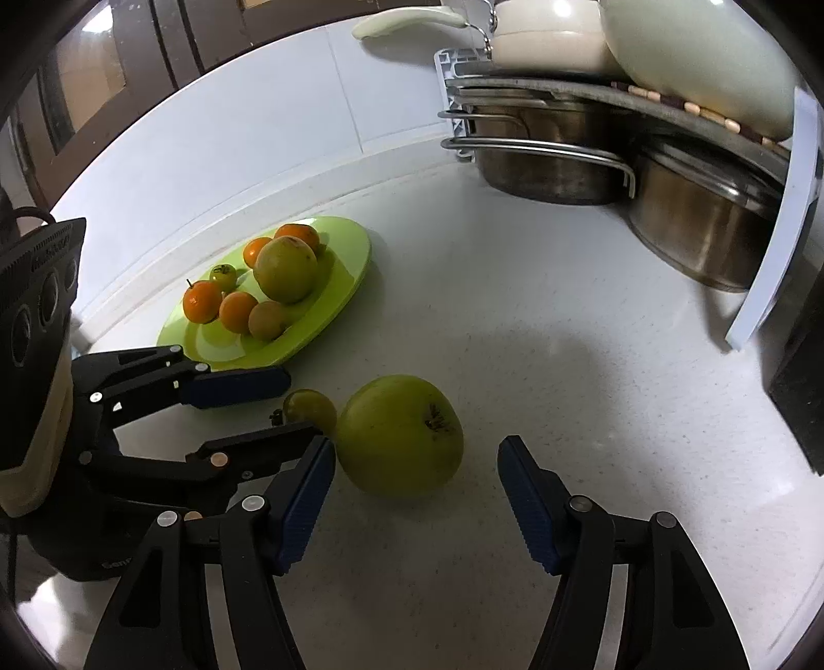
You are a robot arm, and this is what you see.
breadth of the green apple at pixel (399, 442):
4.5 centimetres
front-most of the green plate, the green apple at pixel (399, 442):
The green apple
